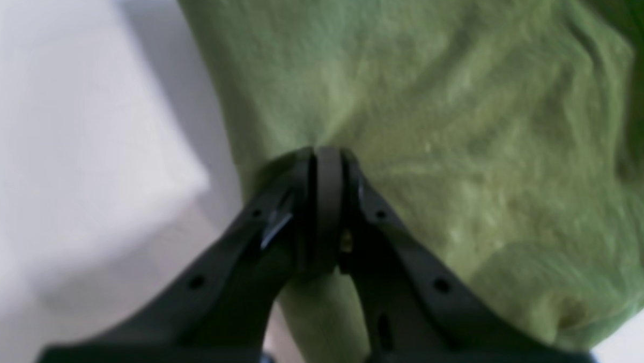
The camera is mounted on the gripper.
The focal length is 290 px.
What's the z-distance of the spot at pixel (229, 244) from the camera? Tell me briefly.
Its depth is about 72 millimeters.
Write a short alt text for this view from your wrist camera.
Dark gripper over rumpled green cloth
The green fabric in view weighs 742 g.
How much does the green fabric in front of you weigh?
742 g
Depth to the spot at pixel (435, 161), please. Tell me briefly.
Approximately 142 millimeters.
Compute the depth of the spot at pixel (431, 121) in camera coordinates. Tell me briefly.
I'd estimate 144 millimeters.
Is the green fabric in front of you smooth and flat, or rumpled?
The green fabric is rumpled, with visible creases and folds.
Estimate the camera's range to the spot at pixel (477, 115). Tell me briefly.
Depth: 151 millimeters.
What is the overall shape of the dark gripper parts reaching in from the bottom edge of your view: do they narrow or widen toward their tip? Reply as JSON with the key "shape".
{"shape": "narrows toward the tip"}
